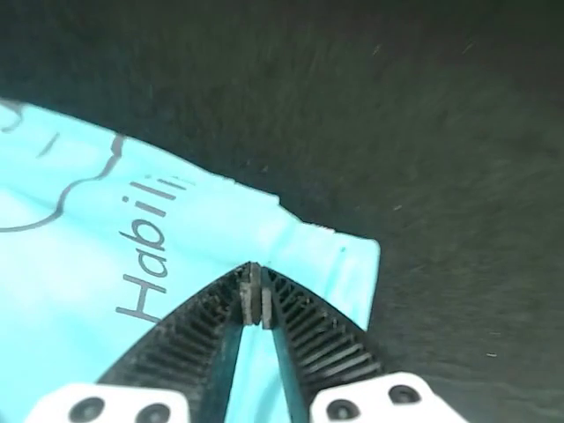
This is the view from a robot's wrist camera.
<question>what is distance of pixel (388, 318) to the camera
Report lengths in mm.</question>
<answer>182 millimetres</answer>
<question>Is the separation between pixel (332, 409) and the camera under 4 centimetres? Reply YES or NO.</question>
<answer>NO</answer>
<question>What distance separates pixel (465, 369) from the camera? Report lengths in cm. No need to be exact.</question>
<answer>18 centimetres</answer>
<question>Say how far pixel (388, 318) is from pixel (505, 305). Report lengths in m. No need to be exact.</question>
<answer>0.05 metres</answer>
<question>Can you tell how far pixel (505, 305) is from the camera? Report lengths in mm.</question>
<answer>182 millimetres</answer>
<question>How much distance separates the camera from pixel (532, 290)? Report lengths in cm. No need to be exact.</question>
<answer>18 centimetres</answer>
